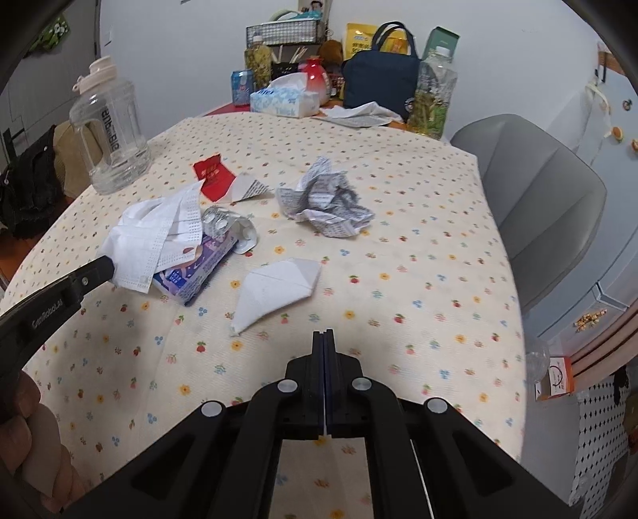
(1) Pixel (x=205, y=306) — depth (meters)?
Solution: Around 0.165 m.
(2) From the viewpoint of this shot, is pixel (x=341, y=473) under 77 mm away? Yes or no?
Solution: No.
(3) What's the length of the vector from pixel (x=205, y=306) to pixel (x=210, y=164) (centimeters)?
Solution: Around 17.9 cm.
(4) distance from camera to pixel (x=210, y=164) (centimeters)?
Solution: Around 24.8 cm.
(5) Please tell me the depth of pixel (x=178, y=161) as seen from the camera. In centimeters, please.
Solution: Around 31.6 cm.
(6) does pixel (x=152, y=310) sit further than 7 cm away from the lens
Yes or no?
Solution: Yes.
